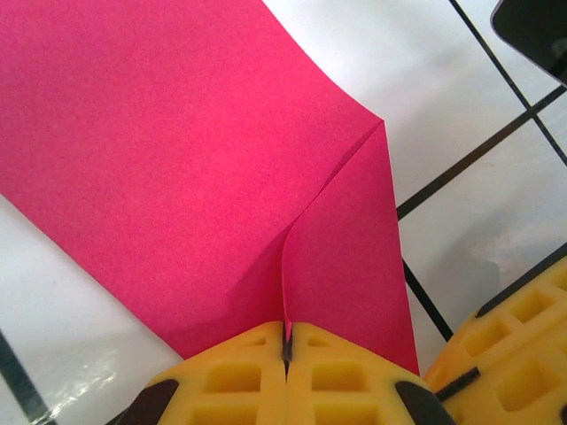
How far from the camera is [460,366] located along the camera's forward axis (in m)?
0.079

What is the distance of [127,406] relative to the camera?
8.2 centimetres

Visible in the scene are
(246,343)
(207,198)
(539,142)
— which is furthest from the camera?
(539,142)

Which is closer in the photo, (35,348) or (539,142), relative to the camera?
(35,348)

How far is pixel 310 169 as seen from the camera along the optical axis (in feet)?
0.365

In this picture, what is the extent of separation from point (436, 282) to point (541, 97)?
0.108 metres

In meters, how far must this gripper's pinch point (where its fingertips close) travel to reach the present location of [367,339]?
0.024

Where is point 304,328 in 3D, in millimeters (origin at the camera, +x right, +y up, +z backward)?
(6, -28, -86)

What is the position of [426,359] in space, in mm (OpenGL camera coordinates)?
(45, -45, -108)

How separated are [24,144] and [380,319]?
0.108m

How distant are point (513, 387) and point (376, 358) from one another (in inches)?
0.98

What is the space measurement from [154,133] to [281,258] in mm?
51

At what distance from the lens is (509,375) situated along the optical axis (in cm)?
6.5

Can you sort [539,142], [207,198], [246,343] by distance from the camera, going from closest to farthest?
[246,343] → [207,198] → [539,142]

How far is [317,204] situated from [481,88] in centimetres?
9.6

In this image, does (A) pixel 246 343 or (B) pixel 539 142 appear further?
(B) pixel 539 142

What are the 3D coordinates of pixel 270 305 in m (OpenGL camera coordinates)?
(-0.003, -0.025, -0.096)

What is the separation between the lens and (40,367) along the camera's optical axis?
79 mm

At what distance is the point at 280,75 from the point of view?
11.6 cm

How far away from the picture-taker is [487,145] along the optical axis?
5.46 inches

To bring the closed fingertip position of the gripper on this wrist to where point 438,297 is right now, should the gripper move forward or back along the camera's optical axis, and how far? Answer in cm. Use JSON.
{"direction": "forward", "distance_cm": 2.1}

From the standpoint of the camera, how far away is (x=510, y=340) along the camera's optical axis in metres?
0.073

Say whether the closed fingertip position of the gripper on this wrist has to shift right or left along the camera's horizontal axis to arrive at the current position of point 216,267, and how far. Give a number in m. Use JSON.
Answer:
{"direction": "left", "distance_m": 0.019}

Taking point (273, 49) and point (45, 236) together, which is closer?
point (45, 236)

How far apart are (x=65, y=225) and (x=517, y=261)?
14.9 cm

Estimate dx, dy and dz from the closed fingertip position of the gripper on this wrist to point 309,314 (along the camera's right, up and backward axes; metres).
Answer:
(0.006, 0.006, -0.004)

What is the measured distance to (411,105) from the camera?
131 mm
